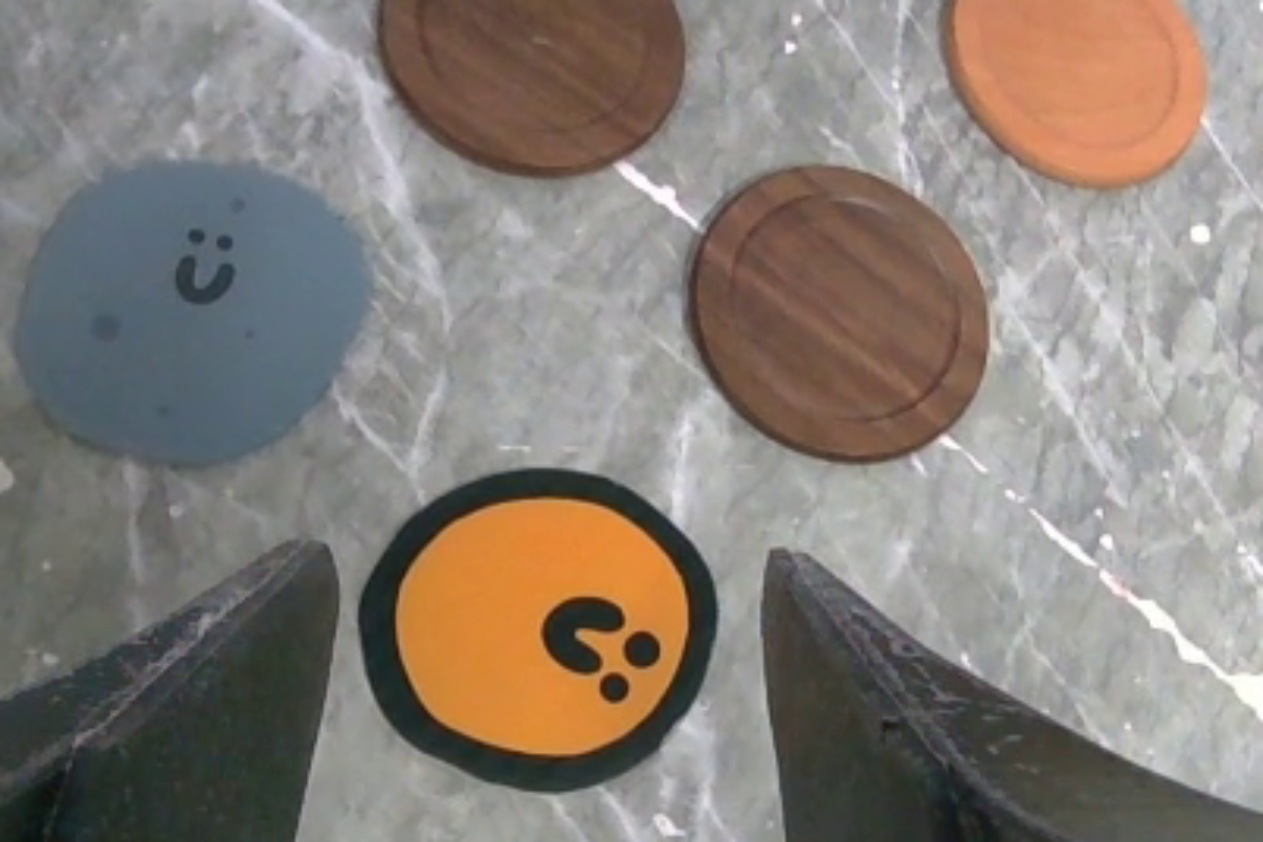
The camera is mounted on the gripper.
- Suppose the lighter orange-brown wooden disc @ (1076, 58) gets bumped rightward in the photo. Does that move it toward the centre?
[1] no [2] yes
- 1
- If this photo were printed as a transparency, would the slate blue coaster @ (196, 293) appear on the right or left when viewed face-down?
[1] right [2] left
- 1
